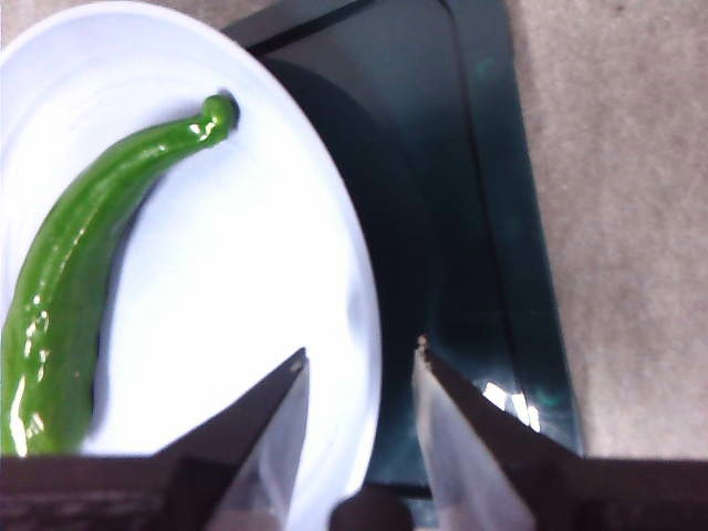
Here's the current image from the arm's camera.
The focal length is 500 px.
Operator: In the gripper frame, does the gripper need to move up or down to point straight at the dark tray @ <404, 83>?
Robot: Up
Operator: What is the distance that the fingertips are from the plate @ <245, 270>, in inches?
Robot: 2.7in
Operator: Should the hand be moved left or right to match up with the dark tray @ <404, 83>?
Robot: Right
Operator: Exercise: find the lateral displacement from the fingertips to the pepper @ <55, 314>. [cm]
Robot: Left by 11.0cm
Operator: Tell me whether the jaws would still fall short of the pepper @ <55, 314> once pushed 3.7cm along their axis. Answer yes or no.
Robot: Yes
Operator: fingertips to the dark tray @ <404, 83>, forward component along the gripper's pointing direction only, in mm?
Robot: 48mm
